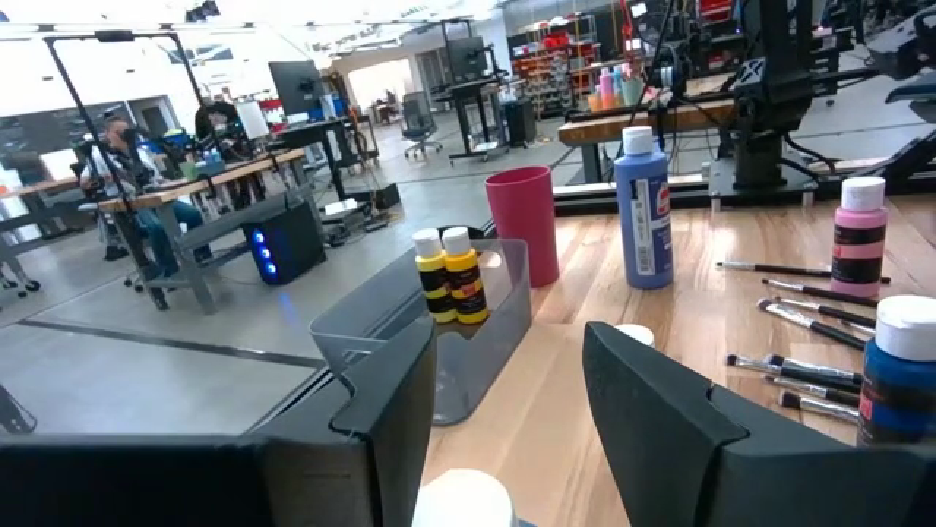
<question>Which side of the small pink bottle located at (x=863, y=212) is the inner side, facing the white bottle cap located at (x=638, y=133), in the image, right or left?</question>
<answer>left</answer>
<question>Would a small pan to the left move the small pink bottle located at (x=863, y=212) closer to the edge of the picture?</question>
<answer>yes</answer>
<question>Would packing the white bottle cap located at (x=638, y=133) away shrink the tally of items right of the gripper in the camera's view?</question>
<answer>yes</answer>
